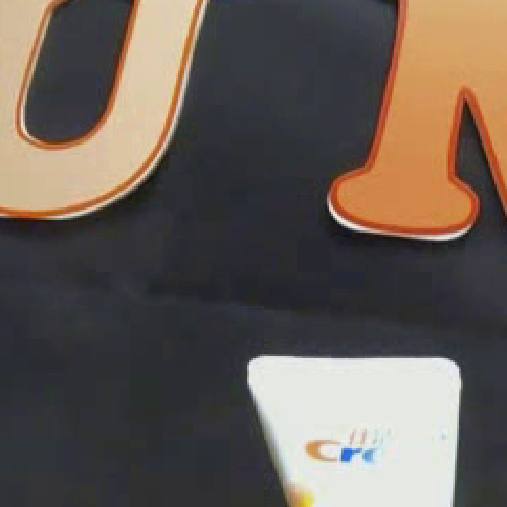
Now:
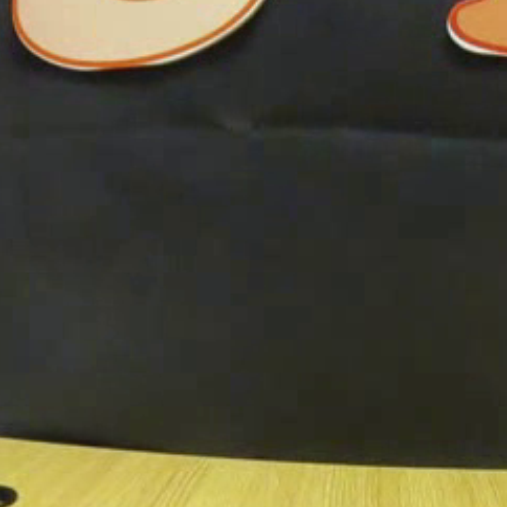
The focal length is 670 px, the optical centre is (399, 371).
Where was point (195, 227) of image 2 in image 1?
[87, 381]
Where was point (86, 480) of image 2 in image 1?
out of view
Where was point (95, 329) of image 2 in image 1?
out of view
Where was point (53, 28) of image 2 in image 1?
out of view
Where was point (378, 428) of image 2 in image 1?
out of view
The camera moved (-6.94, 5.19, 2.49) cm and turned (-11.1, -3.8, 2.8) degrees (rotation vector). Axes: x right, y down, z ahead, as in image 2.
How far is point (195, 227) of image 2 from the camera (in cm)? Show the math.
Match in image 1: (87, 381)
Lens distortion: too large to triangulate
Depth: about 53.2 cm
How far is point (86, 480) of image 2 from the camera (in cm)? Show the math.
Match in image 1: out of view, so can't triangulate
Depth: about 52.0 cm
